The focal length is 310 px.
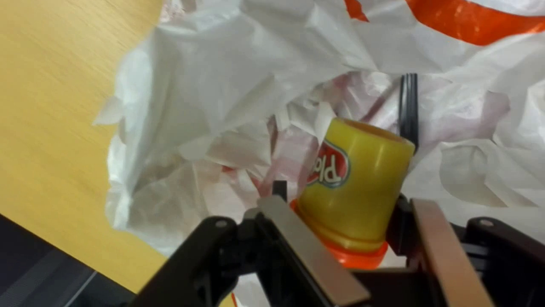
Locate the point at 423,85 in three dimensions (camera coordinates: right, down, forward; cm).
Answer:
(11.1, -5.2, 23.3)

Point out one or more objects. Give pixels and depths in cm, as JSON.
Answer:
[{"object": "black strip", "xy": [408, 111], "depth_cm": 23.8}, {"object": "yellow container", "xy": [362, 179], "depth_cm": 12.9}]

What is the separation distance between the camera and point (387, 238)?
152 millimetres

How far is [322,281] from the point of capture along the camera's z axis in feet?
0.260

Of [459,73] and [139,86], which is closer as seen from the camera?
[139,86]

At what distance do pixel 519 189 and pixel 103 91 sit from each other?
358 millimetres

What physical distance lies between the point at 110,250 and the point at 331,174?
0.402 meters

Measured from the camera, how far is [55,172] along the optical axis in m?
0.377

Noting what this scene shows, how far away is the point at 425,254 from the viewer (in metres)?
0.100

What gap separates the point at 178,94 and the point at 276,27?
0.057 m

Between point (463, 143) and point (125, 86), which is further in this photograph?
point (463, 143)

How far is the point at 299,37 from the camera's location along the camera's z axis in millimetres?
158

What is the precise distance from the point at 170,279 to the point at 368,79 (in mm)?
203

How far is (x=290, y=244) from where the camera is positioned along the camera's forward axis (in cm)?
9.5

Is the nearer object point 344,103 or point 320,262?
point 320,262

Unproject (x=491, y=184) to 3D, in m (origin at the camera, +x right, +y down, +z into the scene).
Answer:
(0.160, 0.021, 0.230)

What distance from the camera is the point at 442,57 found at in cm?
18.7

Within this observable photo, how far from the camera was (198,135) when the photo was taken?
16.1 centimetres
